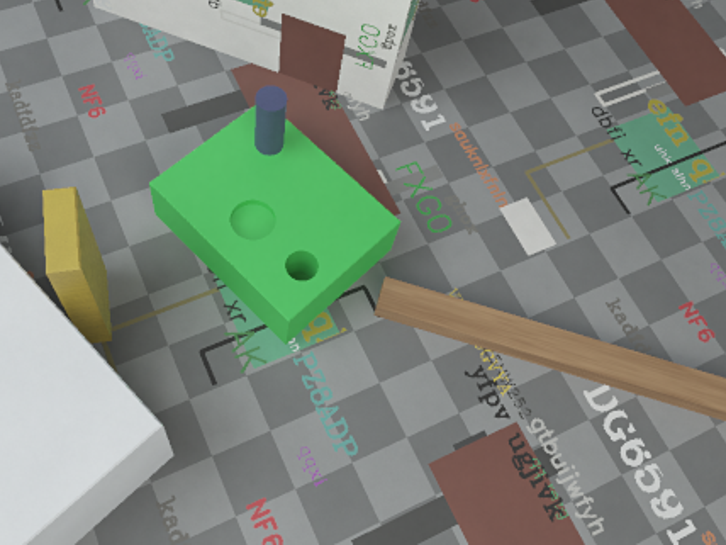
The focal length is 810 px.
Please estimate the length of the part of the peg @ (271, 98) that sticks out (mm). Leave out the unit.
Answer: 37
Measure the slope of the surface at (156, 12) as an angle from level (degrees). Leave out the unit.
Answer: 90
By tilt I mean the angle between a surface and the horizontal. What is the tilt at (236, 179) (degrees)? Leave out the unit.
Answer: 0
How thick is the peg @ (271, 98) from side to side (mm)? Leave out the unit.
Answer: 14
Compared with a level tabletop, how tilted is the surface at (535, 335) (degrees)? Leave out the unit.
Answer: 0
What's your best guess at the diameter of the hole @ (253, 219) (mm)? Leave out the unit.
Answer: 21
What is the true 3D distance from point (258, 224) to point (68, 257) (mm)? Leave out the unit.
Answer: 101
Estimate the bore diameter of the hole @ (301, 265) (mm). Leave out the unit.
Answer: 15
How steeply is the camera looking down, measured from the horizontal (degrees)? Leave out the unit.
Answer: 64
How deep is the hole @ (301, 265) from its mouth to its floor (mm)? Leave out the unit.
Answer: 24
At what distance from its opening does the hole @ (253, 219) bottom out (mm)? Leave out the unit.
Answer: 5
